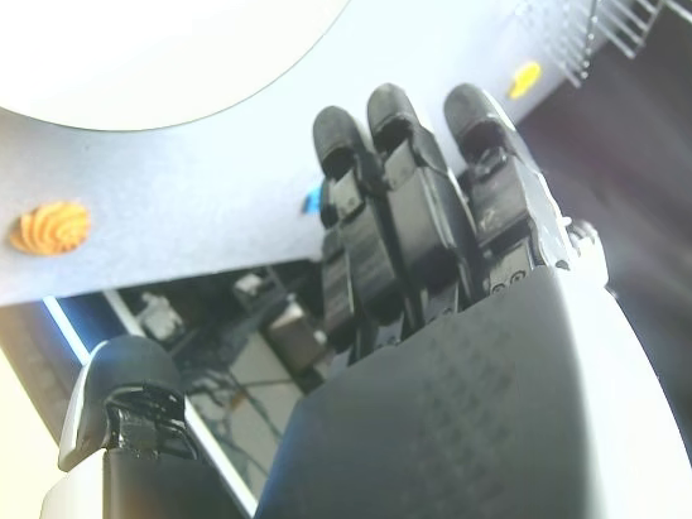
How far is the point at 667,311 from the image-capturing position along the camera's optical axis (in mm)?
660

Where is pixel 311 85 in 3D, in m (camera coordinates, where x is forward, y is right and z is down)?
(0.310, -0.025, -0.126)

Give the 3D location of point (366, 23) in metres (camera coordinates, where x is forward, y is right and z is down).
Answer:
(0.293, 0.015, -0.163)

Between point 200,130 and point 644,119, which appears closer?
point 200,130

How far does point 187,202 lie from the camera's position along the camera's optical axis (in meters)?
0.33

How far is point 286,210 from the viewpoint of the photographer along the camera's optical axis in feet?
1.48

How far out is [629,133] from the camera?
0.65m

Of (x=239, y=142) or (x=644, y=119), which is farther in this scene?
(x=644, y=119)

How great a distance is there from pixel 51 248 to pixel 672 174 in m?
0.79

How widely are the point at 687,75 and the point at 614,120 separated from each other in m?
0.11

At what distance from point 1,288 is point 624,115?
812 millimetres

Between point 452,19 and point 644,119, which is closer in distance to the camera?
point 452,19

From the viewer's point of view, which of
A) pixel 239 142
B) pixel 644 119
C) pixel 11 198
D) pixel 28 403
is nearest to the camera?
pixel 11 198

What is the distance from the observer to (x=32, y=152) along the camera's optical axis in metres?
0.22

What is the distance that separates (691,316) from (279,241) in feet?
2.20

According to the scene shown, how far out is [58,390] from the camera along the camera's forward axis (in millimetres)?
476

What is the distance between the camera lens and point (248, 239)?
1.486 feet

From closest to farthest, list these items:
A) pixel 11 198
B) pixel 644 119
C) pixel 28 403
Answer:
pixel 11 198 < pixel 28 403 < pixel 644 119

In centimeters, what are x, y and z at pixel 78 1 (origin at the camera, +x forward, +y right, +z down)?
(17.6, -10.6, -10.2)

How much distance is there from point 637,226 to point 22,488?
2.946 feet

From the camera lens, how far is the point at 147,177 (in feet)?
0.93

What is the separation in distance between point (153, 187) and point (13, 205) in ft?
0.26

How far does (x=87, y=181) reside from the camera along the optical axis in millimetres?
256
